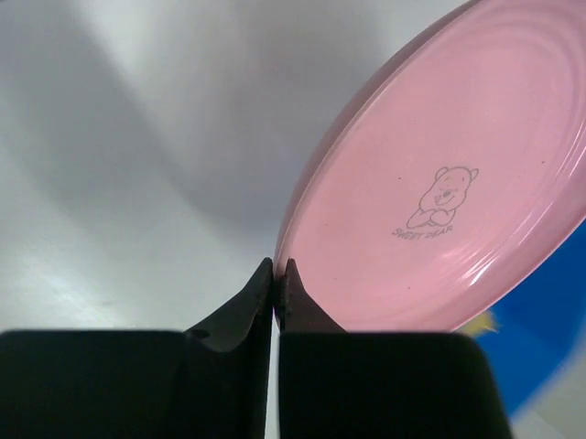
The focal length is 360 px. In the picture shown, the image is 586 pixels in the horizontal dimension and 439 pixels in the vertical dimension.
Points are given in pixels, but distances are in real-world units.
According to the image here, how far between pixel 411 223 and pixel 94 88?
0.20m

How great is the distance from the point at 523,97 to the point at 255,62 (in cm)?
17.5

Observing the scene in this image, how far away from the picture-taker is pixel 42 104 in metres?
0.20

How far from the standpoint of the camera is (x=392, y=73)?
112mm

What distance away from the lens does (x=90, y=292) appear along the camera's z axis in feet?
0.89

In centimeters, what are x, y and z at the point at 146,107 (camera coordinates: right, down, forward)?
(-9.6, -7.5, 23.4)

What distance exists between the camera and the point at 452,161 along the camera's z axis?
6.34 inches

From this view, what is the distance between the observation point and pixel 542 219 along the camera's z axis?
209mm

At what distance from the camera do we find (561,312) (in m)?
0.58

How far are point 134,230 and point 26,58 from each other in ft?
0.41

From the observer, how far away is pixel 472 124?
0.15 metres

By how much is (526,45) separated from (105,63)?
8.45 inches

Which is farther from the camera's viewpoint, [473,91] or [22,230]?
[22,230]

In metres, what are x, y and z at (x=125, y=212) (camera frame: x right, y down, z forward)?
(-0.121, -0.007, 0.258)

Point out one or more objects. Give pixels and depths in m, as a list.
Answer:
- pink plate (449, 201): 0.177 m

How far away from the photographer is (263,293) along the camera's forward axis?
0.339 ft

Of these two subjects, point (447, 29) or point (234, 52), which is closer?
point (447, 29)

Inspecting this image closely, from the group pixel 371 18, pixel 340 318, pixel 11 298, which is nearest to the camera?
pixel 340 318
